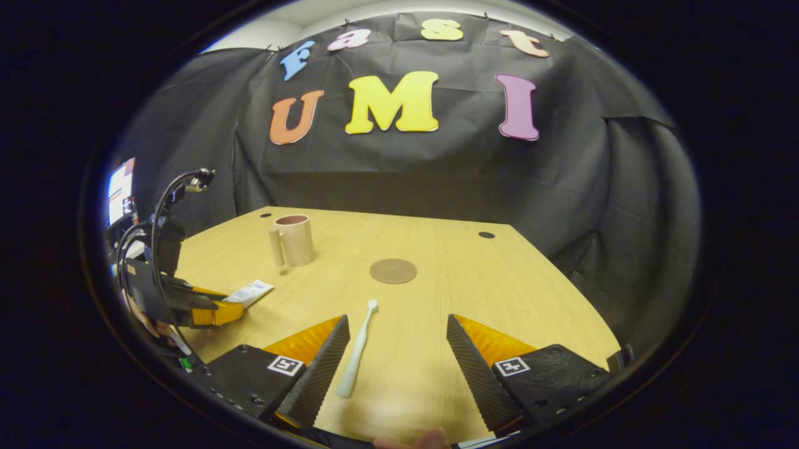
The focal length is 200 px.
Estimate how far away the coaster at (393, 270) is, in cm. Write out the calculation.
True span ≈ 8.5 cm
Opposite edges: (369, 271), (417, 271)
Span in the image = 417 − 369 = 48 px
Distance = focal length × true span ÷ span in the image = 200 × 8.5 ÷ 48 = 35.4 cm
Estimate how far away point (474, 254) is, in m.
0.423
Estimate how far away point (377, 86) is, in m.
0.576
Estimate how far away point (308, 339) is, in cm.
9.5
